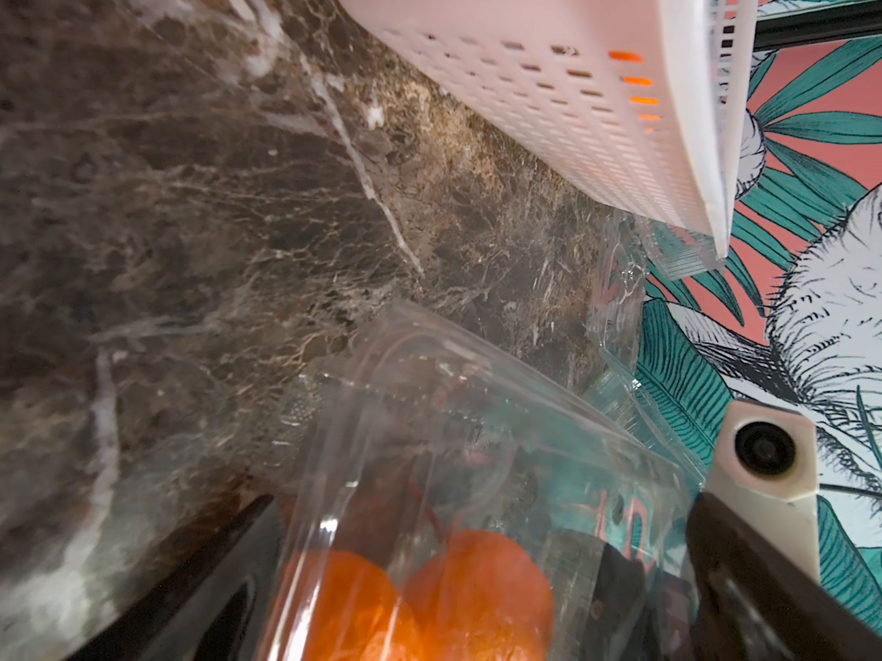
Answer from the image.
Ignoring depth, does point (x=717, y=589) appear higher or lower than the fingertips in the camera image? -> lower
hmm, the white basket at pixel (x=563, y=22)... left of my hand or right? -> right
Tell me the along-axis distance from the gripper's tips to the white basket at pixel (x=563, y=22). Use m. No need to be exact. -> 0.03
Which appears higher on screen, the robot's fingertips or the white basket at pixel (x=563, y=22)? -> the white basket at pixel (x=563, y=22)
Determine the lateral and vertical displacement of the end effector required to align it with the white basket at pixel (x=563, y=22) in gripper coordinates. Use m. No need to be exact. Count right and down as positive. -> 0.02, -0.09
